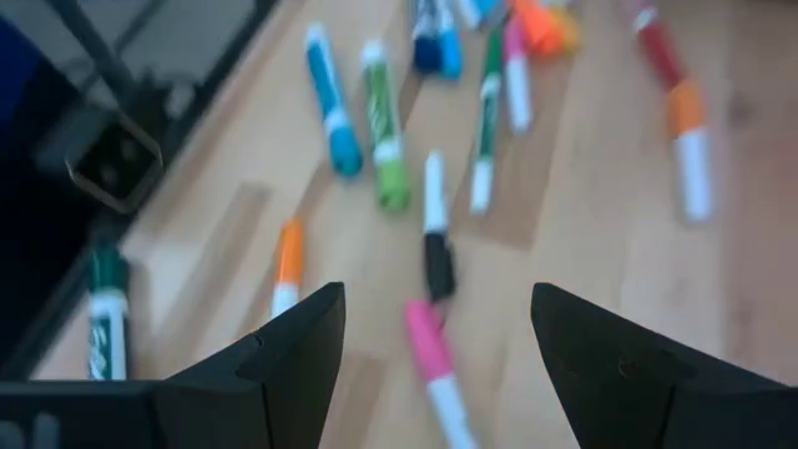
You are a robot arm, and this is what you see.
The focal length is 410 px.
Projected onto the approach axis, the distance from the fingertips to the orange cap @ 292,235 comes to 107 mm.
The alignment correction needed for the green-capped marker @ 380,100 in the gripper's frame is 22 mm to the left and 41 mm up.
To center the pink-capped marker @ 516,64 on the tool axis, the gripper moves 61 mm to the right and 62 mm up.
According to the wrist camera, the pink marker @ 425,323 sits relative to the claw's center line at 55 mm down.
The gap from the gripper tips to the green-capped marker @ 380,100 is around 164 mm.
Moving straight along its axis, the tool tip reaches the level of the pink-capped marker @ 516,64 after 174 mm.
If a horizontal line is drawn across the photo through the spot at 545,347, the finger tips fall above it.
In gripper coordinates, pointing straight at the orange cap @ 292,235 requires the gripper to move down.
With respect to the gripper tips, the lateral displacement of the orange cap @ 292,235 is 69 mm to the left.
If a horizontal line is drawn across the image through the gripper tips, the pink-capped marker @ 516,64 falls above it.
